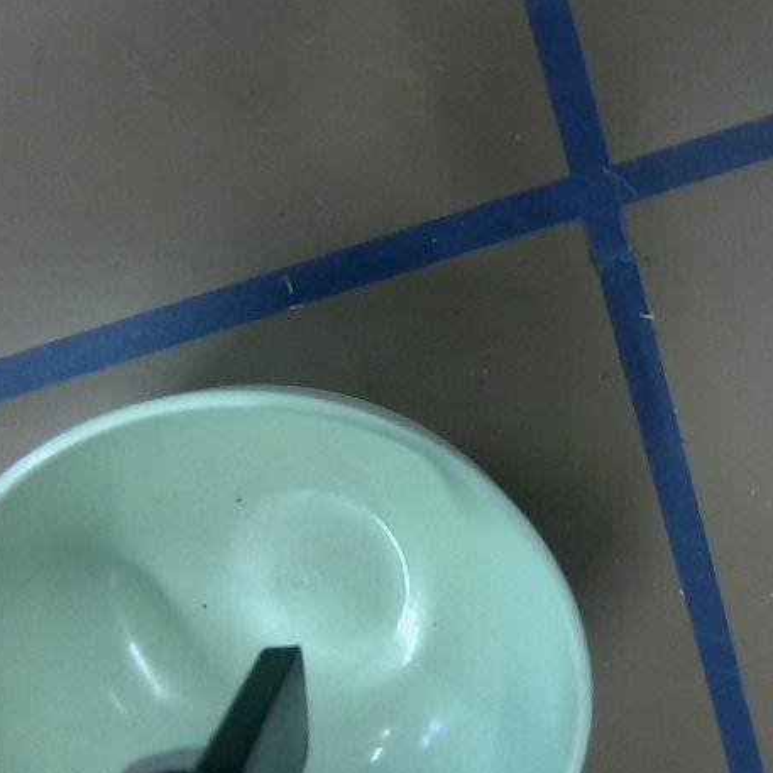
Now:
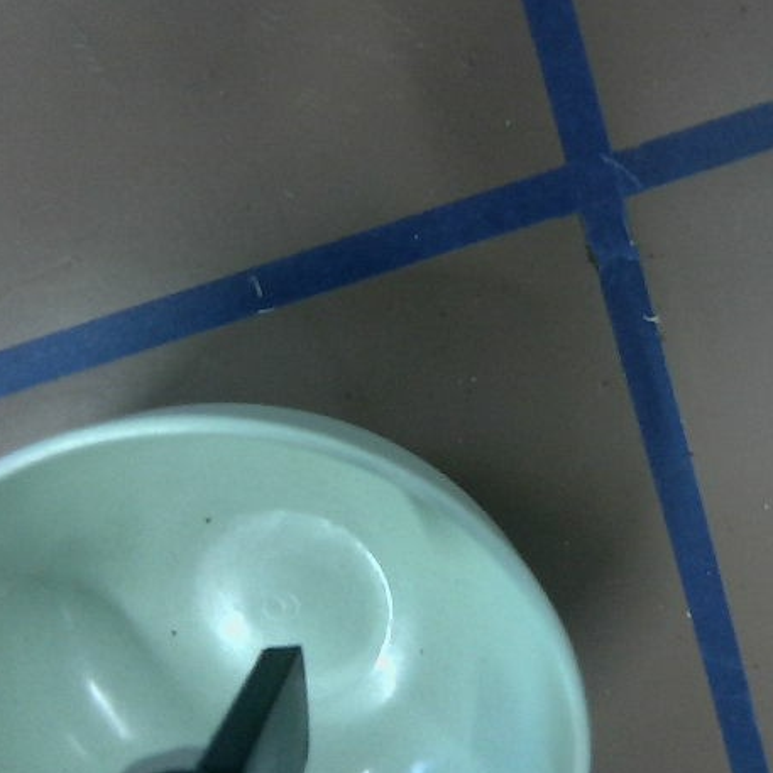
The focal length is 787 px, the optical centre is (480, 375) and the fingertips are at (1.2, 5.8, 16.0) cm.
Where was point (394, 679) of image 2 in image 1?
[409, 650]
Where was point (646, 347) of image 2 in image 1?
[643, 343]
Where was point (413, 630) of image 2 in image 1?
[427, 603]
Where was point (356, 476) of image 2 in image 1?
[378, 457]
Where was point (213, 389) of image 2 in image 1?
[247, 377]
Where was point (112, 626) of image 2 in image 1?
[149, 598]
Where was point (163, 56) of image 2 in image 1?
[208, 77]
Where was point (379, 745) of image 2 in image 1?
[395, 711]
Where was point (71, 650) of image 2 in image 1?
[112, 621]
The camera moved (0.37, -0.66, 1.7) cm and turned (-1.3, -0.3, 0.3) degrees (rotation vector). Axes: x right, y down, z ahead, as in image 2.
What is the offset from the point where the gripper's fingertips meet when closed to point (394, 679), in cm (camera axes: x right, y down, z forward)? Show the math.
Match in image 1: (409, 650)
Lens distortion: small
Corrected for the turn = (409, 650) rotated by (1.3, 0.3, -0.3) degrees = (415, 630)
Shift in y = 630 - 679 = -49 px
Pixels from centre = 630 - 375 = 255 px
Depth = (focal length * move down - pixels from centre * move ahead) / shift = (787 * (-0.66) - 255 * 1.7) / (-49) = (-519.42 - 433.5) / (-49) = -952.92 / (-49) = 19.4 cm
Right of the camera = (x - centre x) * depth / focal length = (394 - 480) * 19.4 / 787 = -2.1 cm
Down from the camera = (y - centre y) * depth / focal length = (679 - 375) * 19.4 / 787 = 7.5 cm
From the fingertips = (right, down, depth) - fingertips = (-2.1, 7.5, 19.4) - (1.2, 5.8, 16.0) = (-3.3, 1.7, 3.4) cm
Between the fingers? no
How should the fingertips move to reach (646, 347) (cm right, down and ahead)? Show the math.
Match in image 1: (643, 343)
Lens distortion: small
Corrected for the turn = (643, 343) rotated by (1.3, 0.3, -0.3) degrees = (647, 324)
Shift in y = 324 - 347 = -23 px
Pixels from centre = 324 - 375 = -51 px
Depth = (focal length * move down - pixels from centre * move ahead) / shift = (787 * (-0.66) - (-51) * 1.7) / (-23) = (-519.42 - (-86.7)) / (-23) = -432.72 / (-23) = 18.8 cm
Right of the camera = (x - centre x) * depth / focal length = (646 - 480) * 18.8 / 787 = 4.0 cm
Down from the camera = (y - centre y) * depth / focal length = (347 - 375) * 18.8 / 787 = -0.7 cm
From the fingertips = (right, down, depth) - fingertips = (4.0, -0.7, 18.8) - (1.2, 5.8, 16.0) = (2.8, -6.5, 2.8) cm
Between the fingers? no
